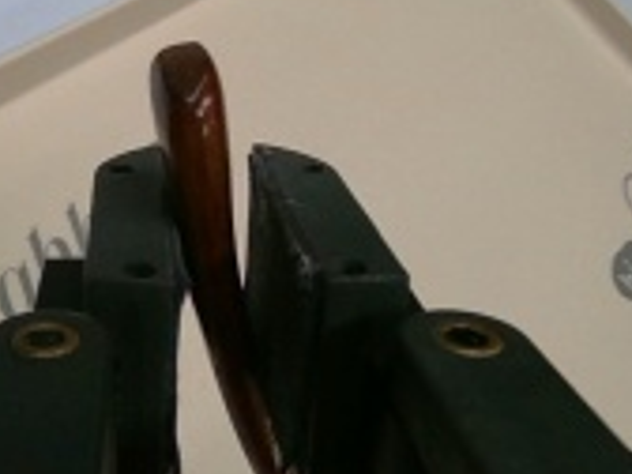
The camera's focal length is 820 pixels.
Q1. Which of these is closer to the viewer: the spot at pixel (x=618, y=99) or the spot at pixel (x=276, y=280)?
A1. spot at pixel (x=276, y=280)

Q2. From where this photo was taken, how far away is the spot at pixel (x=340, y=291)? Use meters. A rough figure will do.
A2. 0.08

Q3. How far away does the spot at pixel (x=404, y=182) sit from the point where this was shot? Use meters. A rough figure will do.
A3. 0.29

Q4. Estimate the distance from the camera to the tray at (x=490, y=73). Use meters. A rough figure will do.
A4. 0.35

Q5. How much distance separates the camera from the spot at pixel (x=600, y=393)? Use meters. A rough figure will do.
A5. 0.30

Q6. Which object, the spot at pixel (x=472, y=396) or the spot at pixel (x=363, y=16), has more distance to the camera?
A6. spot at pixel (x=363, y=16)

